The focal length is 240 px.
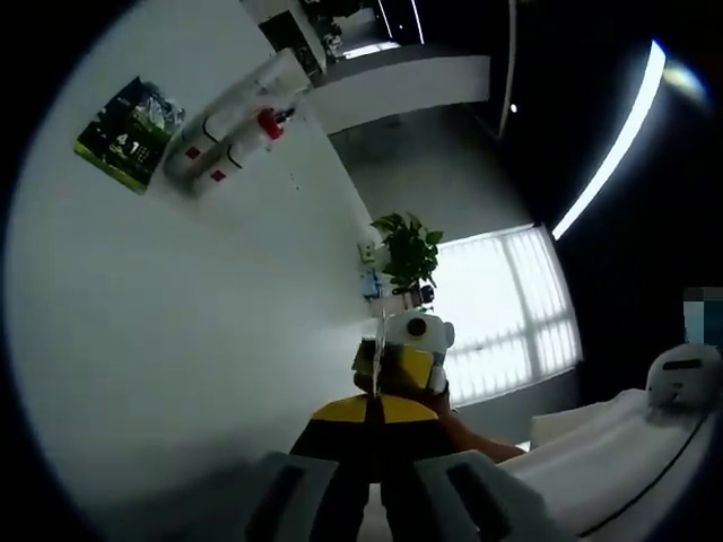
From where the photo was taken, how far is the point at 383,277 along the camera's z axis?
1050 mm

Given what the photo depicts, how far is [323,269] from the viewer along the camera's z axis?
593 mm

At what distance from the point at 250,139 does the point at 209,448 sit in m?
0.325

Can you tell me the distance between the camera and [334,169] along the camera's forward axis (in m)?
0.964

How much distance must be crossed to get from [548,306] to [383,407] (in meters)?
2.779

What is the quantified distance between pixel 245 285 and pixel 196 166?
6.89 inches

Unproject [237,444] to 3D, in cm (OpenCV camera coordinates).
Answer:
(-15.2, 17.9, 19.4)

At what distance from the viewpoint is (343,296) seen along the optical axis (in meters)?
0.695

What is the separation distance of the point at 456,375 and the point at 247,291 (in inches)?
91.31

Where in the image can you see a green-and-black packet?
(127, 132)

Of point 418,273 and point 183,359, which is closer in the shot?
point 183,359

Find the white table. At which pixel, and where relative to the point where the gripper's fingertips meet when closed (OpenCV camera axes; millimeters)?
(170, 340), offset (-189, 1, 38)

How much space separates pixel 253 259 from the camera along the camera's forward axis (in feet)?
1.083

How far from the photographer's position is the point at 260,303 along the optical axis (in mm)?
324

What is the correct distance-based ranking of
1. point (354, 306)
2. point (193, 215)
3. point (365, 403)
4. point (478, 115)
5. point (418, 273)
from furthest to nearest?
1. point (478, 115)
2. point (418, 273)
3. point (354, 306)
4. point (193, 215)
5. point (365, 403)

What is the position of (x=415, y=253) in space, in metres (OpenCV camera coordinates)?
(0.189, -0.142, 1.024)

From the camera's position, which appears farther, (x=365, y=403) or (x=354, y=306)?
(x=354, y=306)

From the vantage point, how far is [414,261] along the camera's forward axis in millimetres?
1032

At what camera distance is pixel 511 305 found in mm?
2209
